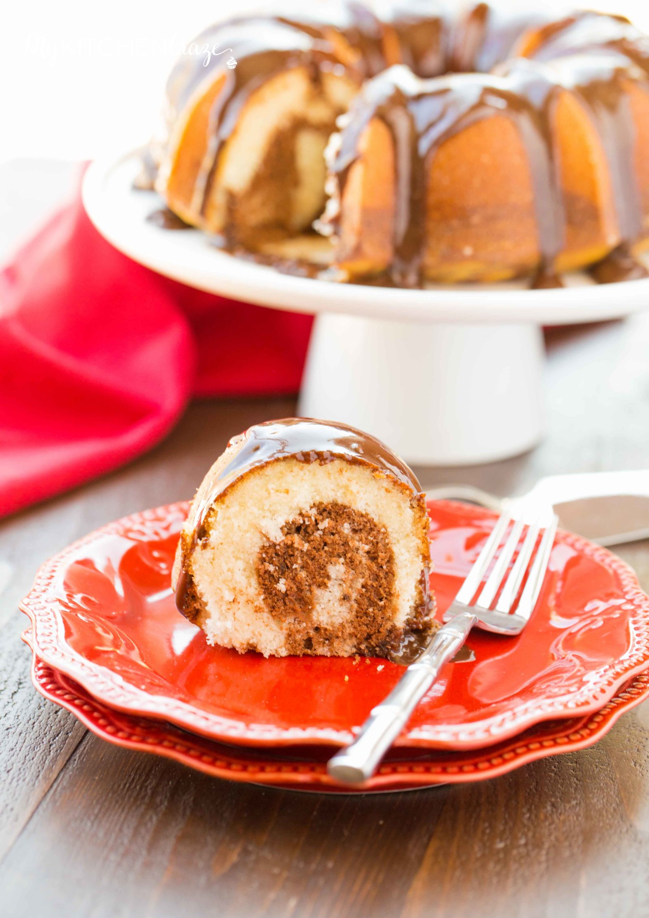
the cake stand pedestal base distance from viewpoint = 0.758 m
depth at the fork tines = 0.569 m
more remote of the point at (482, 269) and the fork handle = the point at (482, 269)
the silver fork distance from viewpoint = 0.529 m
camera range to the slice of marble bundt cake = 0.550 m
